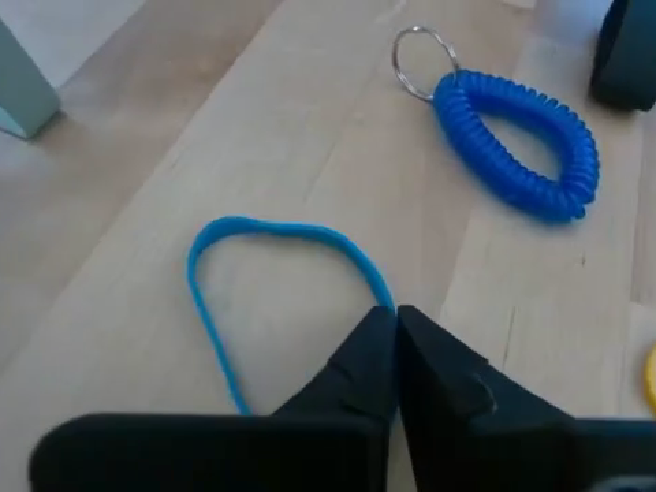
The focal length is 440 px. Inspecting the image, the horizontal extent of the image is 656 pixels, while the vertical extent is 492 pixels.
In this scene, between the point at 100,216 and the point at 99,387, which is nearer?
the point at 99,387

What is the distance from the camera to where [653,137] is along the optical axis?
0.133 meters

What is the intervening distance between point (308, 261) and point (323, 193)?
2.1 cm

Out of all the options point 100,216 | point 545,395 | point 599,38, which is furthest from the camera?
point 599,38

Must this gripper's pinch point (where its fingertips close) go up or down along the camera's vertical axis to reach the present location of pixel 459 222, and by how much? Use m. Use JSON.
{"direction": "up", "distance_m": 0.027}

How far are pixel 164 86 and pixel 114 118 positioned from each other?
1.9 cm

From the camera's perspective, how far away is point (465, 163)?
0.420 feet

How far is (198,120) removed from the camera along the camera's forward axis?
13.6cm

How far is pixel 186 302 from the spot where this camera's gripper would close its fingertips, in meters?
0.050

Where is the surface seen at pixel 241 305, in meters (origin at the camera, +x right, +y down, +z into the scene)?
(-0.021, 0.014, 0.109)

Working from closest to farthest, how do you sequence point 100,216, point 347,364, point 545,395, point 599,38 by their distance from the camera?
1. point 347,364
2. point 545,395
3. point 100,216
4. point 599,38

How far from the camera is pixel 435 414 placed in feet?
0.229

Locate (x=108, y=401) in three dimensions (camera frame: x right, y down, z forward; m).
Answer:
(-0.048, 0.034, 0.098)

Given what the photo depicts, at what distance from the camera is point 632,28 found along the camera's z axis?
0.129 metres

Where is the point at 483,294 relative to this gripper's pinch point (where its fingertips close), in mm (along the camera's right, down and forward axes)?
(23, -8, 0)

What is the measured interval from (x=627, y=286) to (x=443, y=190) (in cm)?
5.4

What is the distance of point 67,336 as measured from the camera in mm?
105

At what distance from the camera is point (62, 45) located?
0.152 m

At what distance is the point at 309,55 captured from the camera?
150 mm

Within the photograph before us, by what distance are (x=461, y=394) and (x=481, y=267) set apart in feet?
0.183

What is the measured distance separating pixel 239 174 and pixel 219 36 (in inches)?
2.36

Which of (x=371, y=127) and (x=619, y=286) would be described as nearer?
(x=619, y=286)

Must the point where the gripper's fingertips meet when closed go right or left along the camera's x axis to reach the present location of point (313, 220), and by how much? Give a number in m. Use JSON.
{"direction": "left", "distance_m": 0.019}

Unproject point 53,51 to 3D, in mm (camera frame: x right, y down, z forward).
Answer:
(-91, -65, 151)

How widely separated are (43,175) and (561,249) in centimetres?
14.4

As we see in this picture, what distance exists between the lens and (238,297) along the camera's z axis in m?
0.110
